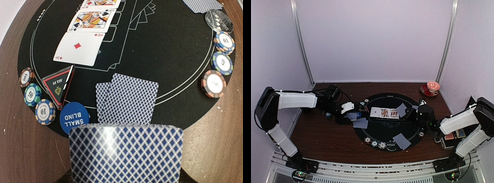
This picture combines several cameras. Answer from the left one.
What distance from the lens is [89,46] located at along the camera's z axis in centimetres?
19.1

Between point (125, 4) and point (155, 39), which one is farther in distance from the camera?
point (125, 4)

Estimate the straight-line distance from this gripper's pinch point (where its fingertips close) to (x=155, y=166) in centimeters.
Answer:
4.5

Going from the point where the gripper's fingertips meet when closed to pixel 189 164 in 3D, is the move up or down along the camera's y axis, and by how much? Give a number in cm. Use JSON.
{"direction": "down", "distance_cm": 4.0}

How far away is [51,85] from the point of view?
0.182 metres

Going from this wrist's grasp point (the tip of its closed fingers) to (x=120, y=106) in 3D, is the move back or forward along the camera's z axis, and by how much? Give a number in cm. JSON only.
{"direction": "forward", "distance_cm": 7.0}

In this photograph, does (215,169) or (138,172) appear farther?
(215,169)

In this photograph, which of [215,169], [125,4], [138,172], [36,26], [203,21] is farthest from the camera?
[36,26]

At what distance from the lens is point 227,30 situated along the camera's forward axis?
0.522 feet

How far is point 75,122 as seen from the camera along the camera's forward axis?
16.7 cm

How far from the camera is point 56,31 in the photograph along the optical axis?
0.213m

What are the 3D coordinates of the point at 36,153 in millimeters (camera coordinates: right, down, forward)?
(-158, 103, 173)

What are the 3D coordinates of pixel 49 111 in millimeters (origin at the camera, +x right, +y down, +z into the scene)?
(-113, 24, 169)

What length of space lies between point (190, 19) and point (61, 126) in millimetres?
276

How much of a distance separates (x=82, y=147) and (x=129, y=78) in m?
0.129

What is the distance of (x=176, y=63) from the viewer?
168 mm

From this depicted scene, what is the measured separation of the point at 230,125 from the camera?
0.463 feet

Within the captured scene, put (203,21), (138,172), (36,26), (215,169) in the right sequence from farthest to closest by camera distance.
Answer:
(36,26) > (203,21) > (215,169) > (138,172)

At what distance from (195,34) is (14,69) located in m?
0.383

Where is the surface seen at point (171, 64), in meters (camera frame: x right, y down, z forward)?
(0.065, -0.044, 0.168)

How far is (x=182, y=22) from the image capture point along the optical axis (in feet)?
0.588

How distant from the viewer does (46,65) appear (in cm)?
19.8

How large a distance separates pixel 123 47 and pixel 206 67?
128mm

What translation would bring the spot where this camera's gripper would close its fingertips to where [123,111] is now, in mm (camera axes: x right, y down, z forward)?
(-2, -32, 68)

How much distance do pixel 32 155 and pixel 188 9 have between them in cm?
39.4

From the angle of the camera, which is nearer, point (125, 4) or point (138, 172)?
point (138, 172)

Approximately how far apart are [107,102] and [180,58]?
0.121 meters
